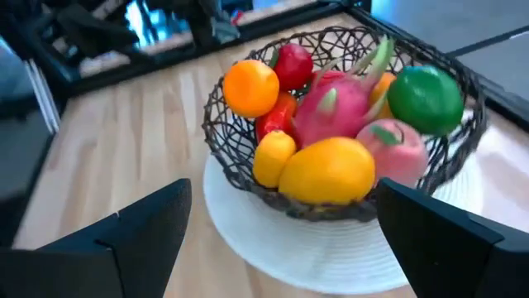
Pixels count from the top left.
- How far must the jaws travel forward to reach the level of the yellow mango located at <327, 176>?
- 13 centimetres.
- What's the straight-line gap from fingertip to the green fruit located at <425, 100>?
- 24 centimetres.
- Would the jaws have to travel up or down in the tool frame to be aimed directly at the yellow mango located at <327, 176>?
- Down.
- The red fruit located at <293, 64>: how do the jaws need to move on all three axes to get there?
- Right: 3 centimetres, then up: 4 centimetres, then forward: 28 centimetres.
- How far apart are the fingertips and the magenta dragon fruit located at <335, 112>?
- 21 centimetres.
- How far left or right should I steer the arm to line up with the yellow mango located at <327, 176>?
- Right: 5 centimetres.
